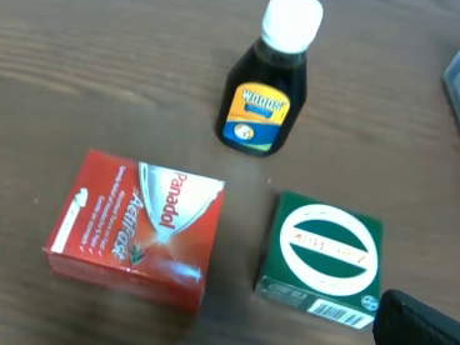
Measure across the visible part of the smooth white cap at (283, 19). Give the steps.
Actual size ~ 3.0 cm
Opposite edges: (265, 13), (317, 30)
Size in pixels = sqrt((317 - 265)**2 + (30 - 13)**2) = 55 px
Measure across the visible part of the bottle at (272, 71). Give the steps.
Actual size ~ 4.3 cm
Opposite edges: (241, 58), (305, 86)
Size in pixels = sqrt((305 - 241)**2 + (86 - 58)**2) = 70 px
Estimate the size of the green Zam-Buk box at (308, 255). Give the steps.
Actual size ~ 6.3 cm
Opposite edges: (269, 243), (380, 278)
Size in pixels = sqrt((380 - 269)**2 + (278 - 243)**2) = 116 px
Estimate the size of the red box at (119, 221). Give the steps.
Actual size ~ 8.4 cm
Opposite edges: (64, 206), (211, 247)
Size in pixels = sqrt((211 - 64)**2 + (247 - 206)**2) = 153 px
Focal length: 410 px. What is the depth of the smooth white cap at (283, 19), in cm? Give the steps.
Depth = focal length * actual size / size in pixels = 410 * 3.0 / 55 = 22.4 cm
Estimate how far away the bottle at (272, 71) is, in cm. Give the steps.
Depth = focal length * actual size / size in pixels = 410 * 4.3 / 70 = 25.2 cm
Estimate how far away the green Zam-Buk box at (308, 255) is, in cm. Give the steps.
Depth = focal length * actual size / size in pixels = 410 * 6.3 / 116 = 22.3 cm
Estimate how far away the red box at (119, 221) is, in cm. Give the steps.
Depth = focal length * actual size / size in pixels = 410 * 8.4 / 153 = 22.5 cm
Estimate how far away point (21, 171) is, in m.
0.273
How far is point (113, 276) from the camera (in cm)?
21.6
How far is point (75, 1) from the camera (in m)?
0.395
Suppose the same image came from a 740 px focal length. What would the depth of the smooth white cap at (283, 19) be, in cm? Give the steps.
Depth = focal length * actual size / size in pixels = 740 * 3.0 / 55 = 40.4 cm
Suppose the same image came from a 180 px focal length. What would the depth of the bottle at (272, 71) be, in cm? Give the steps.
Depth = focal length * actual size / size in pixels = 180 * 4.3 / 70 = 11.1 cm
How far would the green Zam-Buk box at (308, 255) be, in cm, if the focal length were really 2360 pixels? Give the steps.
Depth = focal length * actual size / size in pixels = 2360 * 6.3 / 116 = 128.2 cm
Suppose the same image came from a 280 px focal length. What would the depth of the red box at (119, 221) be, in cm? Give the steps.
Depth = focal length * actual size / size in pixels = 280 * 8.4 / 153 = 15.4 cm
